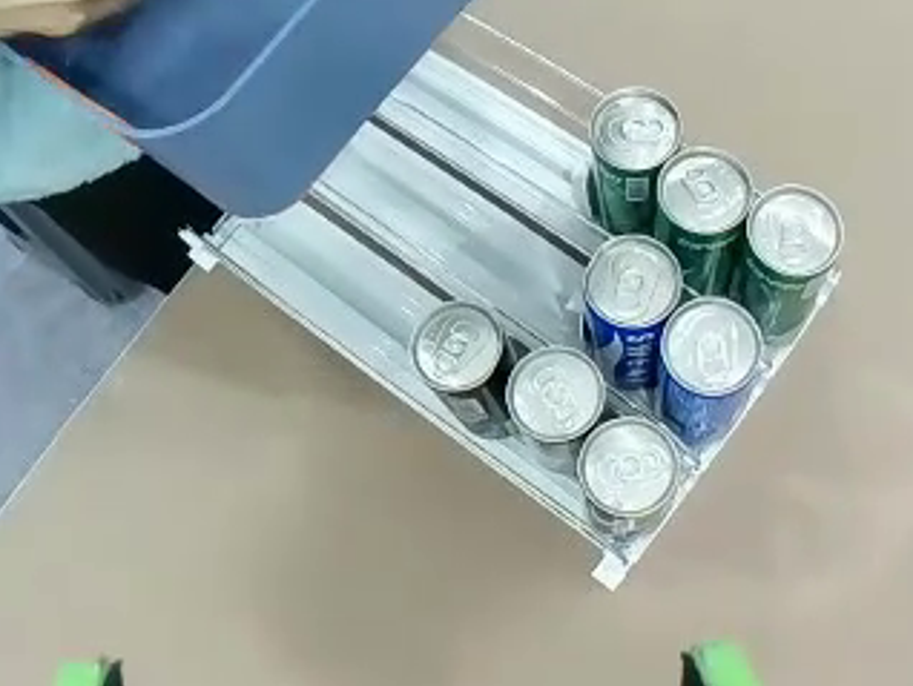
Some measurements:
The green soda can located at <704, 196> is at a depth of 53 cm.
